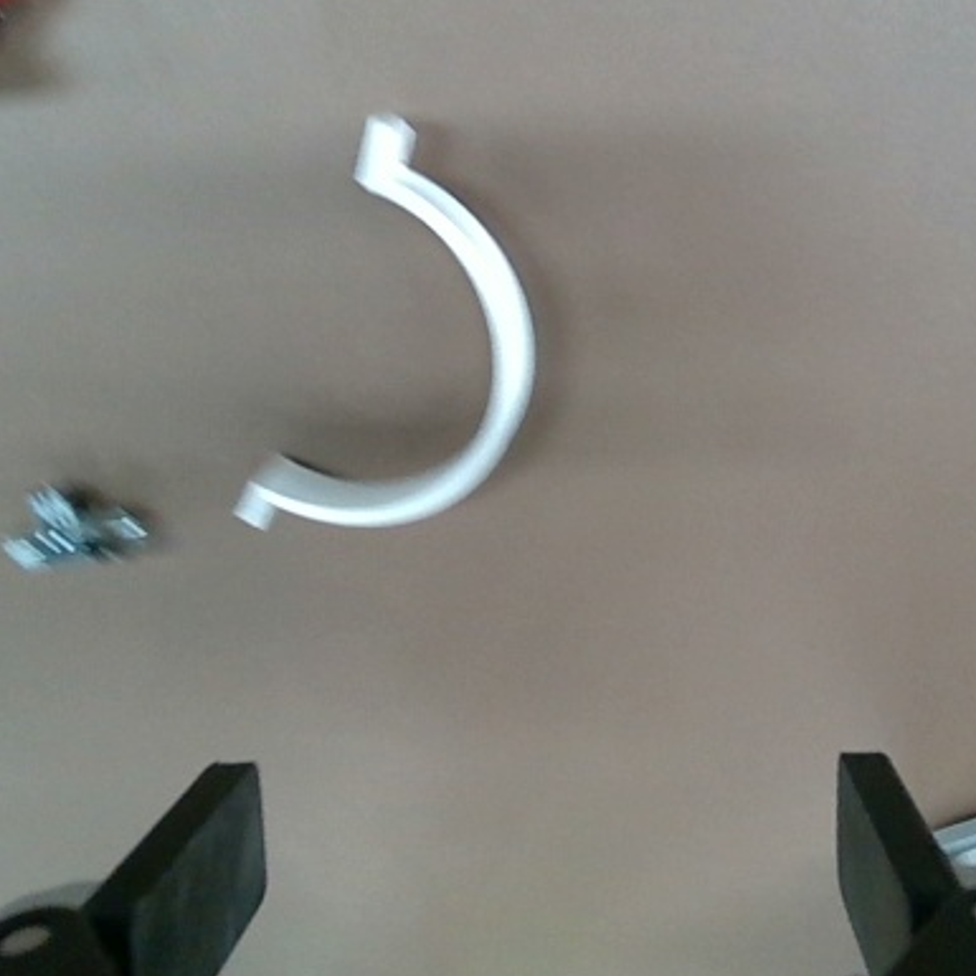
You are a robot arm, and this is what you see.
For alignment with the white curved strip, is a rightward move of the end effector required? nope
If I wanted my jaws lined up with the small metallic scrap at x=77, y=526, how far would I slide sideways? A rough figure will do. 248 mm left
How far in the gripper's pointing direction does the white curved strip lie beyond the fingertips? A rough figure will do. 281 mm
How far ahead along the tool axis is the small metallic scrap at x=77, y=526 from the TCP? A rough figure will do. 301 mm
